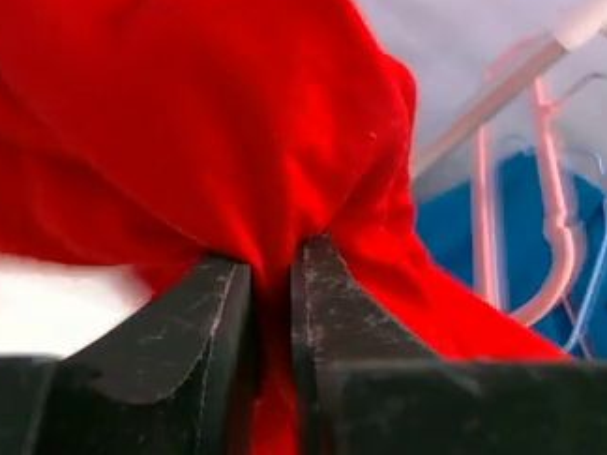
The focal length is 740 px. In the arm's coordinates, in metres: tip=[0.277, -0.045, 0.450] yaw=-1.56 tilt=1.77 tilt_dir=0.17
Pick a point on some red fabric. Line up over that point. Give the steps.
Red fabric: pixel (53, 60)
Spot straight below the gripper: (278, 234)
Offset right in the image ~ -0.054 m
Offset up in the image ~ 0.010 m
Image right, in the arm's axes = (cos(yaw), sin(yaw)) = (cos(-1.56), sin(-1.56)) = (0.011, -1.000)
Image up, in the arm's axes = (-sin(yaw), cos(yaw)) = (1.000, 0.011)
Move = offset right * image right + offset up * image up = -0.054 * (0.011, -1.000) + 0.010 * (1.000, 0.011) = (0.009, 0.054) m
Goal = tip + move = (0.277, -0.045) + (0.009, 0.054) = (0.286, 0.009) m
Distance to move = sqrt(0.009**2 + 0.054**2) = 0.055 m
Lined up to begin with (within 0.02 m)? 0.055 >= 0.02, so no
